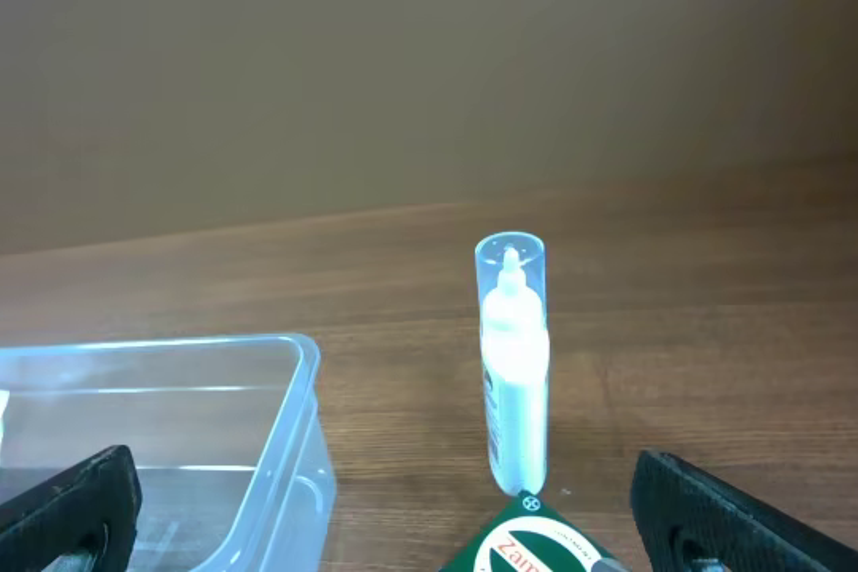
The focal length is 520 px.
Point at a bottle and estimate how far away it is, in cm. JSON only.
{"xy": [525, 459], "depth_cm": 25.1}
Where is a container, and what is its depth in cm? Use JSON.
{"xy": [204, 399], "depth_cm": 29.7}
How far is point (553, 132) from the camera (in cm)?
55.2
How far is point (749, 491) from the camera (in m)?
0.255
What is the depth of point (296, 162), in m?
0.595
